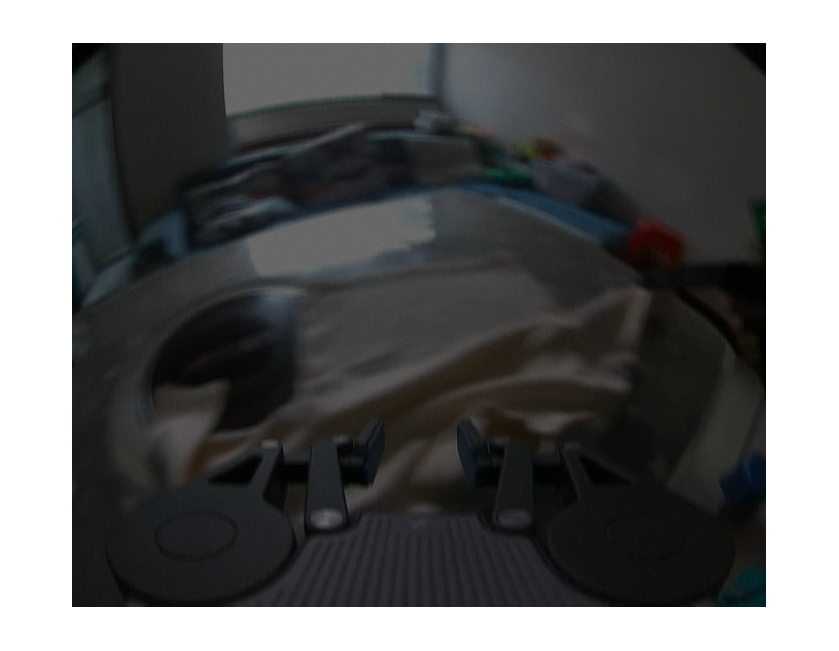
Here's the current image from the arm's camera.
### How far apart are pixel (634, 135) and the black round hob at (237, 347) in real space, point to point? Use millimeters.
About 2163 millimeters, straight-line.

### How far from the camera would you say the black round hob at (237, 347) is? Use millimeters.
Somewhere near 284 millimeters.

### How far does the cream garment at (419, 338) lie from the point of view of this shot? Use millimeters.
The camera is 296 millimeters from the cream garment at (419, 338).

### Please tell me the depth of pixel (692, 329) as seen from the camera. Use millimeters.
Maybe 322 millimeters.

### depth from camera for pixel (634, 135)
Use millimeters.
1256 millimeters from the camera.

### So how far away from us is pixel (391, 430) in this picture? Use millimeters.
I'd estimate 214 millimeters.

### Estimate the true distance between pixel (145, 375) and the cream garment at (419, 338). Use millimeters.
298 millimeters or so.

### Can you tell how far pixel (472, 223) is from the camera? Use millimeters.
Approximately 533 millimeters.

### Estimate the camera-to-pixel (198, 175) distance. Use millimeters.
About 1287 millimeters from the camera.

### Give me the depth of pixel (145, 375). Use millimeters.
Around 246 millimeters.

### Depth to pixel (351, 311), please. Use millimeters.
Roughly 326 millimeters.

